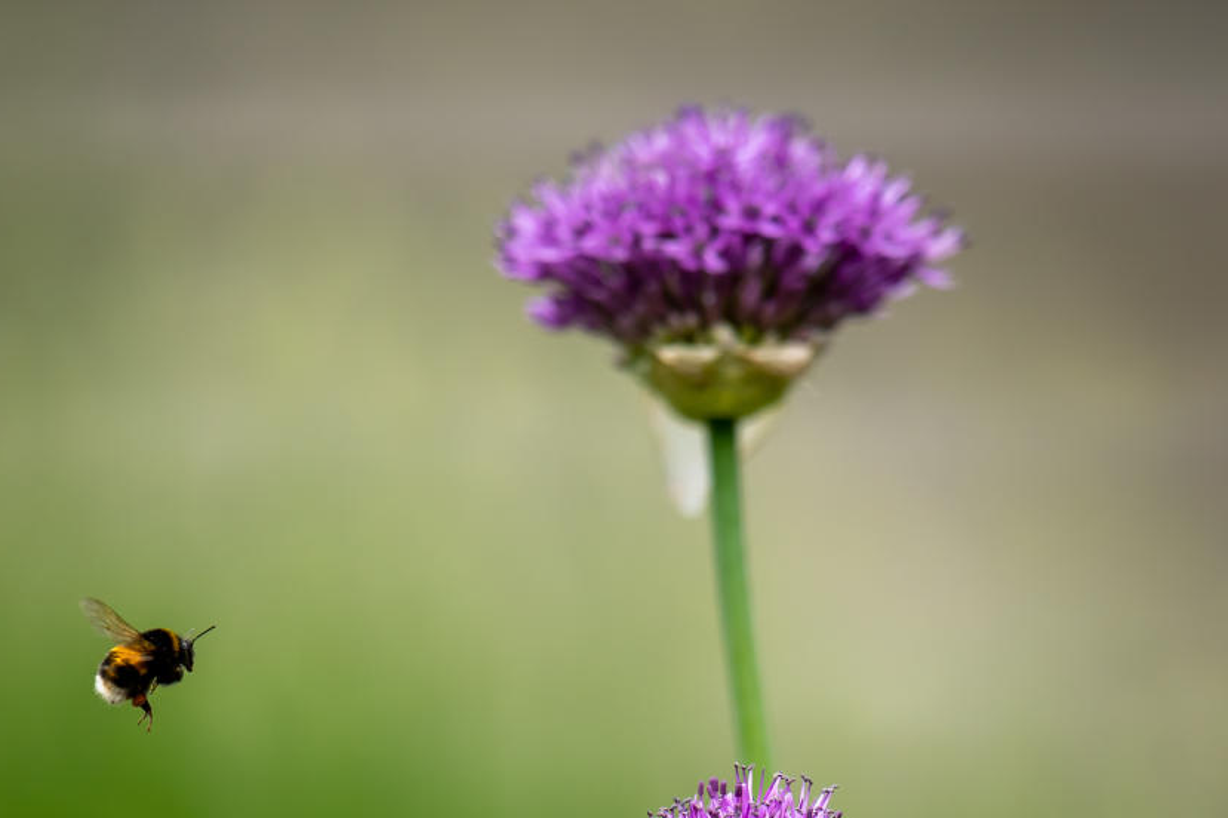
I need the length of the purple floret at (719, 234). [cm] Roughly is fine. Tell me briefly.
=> The length of the purple floret at (719, 234) is about 7 cm.
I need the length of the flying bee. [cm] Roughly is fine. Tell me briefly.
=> The length of the flying bee is about 2 cm.
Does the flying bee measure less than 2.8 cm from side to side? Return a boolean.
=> True
